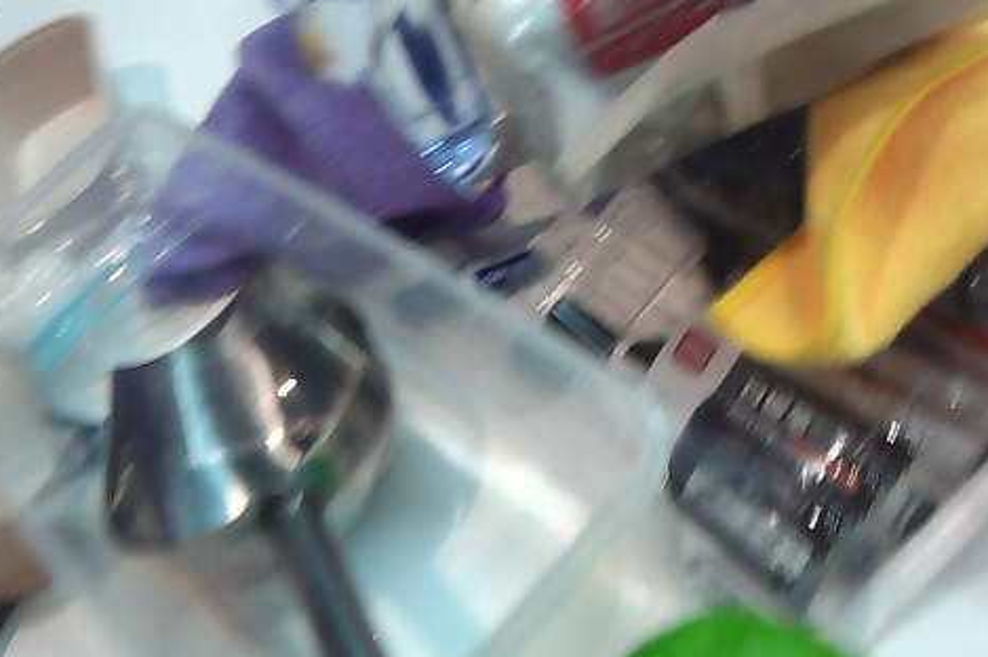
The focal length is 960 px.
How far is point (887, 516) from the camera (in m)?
0.268
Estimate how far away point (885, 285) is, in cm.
22.0
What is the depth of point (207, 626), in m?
0.366
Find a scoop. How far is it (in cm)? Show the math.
Pixel: (255, 426)
Edges: (108, 509), (363, 497)
Apparent size = √((363 - 108)² + (509 - 497)²) = 255 px
True size ≈ 8.5 cm
Depth = focal length · true size / apparent size = 960 · 8.5 / 255 = 32.0 cm
